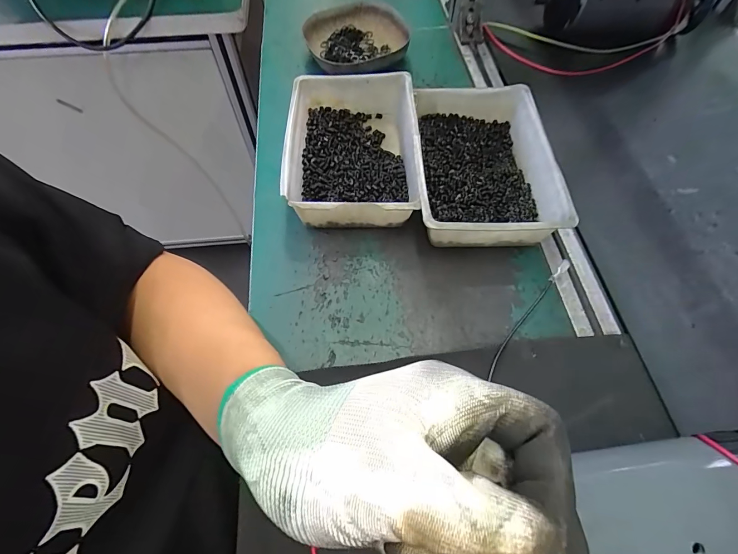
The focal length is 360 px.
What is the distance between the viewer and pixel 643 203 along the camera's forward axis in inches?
15.15

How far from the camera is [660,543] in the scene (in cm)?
19.0

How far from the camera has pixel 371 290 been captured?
35.0 cm

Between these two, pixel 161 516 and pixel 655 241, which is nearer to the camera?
pixel 161 516

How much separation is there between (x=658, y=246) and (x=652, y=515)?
0.272 meters

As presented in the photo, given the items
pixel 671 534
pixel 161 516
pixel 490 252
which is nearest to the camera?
pixel 671 534

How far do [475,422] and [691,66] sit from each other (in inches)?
25.80

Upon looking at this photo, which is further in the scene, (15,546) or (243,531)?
(243,531)

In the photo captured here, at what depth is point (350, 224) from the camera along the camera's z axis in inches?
14.74

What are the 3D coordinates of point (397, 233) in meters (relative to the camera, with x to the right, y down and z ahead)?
(0.030, -0.046, 0.379)

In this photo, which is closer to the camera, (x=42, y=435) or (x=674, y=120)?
(x=42, y=435)

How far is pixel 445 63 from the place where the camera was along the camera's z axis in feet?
1.723

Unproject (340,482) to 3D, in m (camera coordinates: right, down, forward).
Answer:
(-0.010, 0.069, 0.120)

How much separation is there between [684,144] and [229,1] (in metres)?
0.714

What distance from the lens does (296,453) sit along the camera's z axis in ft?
0.436

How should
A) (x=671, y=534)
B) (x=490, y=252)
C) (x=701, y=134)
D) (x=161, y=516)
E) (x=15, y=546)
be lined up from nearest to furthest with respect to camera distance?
(x=15, y=546), (x=671, y=534), (x=161, y=516), (x=490, y=252), (x=701, y=134)

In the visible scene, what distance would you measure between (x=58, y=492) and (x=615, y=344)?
39.6cm

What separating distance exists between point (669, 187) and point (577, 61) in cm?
21.5

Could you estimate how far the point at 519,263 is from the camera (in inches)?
14.10

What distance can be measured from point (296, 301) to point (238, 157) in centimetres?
64.5

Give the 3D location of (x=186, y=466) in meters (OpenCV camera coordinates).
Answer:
(-0.139, 0.144, 0.271)

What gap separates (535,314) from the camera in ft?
1.100

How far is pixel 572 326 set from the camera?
327mm
